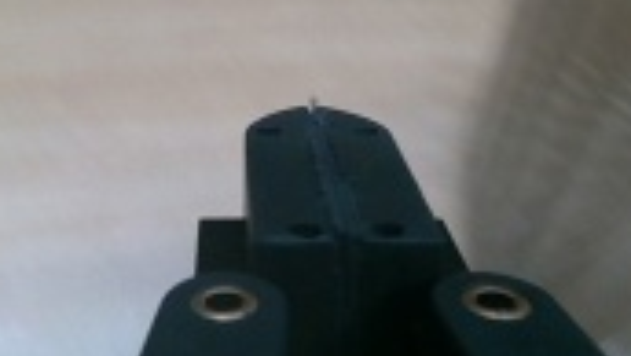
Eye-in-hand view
Q1. How much farther from the camera is the spot at (236, 9) than the spot at (49, 295)? I need it in inches. Just the number.
A1. 2.0

Q2. The spot at (236, 104) nearer to the lens than the spot at (221, 262)?
A2. No

Q3. Would you say the spot at (618, 200) sits under 10 inches away from the camera?
A3. Yes

Q4. The spot at (188, 133) is how far from the camera? I need it in inches. Just the number.
A4. 7.2

Q5. Using depth, how far is the spot at (236, 9) from the spot at (236, 104)? I need it in inches. Just the number.
A5. 1.3

Q6. what is distance of the spot at (60, 211) to the camera
I need it in inches. Just the number.
A6. 6.6

